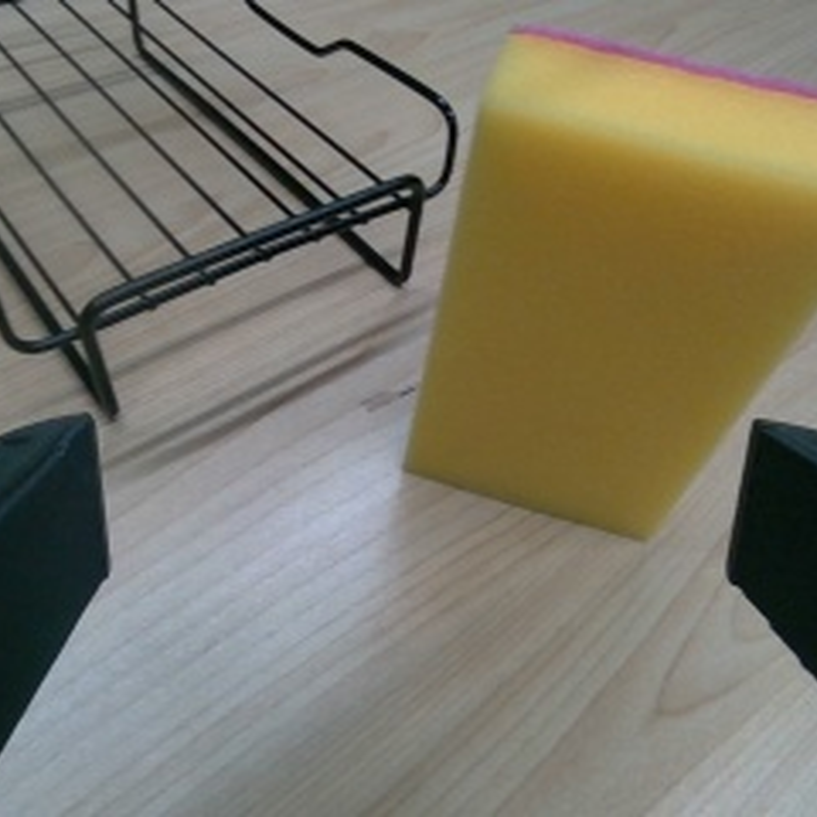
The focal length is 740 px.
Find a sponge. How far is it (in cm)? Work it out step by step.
Location: (648, 284)
Edges: (450, 251), (798, 330)
Size in pixels = √((798 - 450)² + (330 - 251)²) = 357 px
True size ≈ 6.7 cm
Depth = focal length · true size / size in pixels = 740 · 6.7 / 357 = 13.9 cm
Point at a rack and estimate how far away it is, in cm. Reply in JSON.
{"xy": [137, 188], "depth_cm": 27.9}
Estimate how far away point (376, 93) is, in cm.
33.6
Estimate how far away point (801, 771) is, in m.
0.17
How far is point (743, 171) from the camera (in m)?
0.12
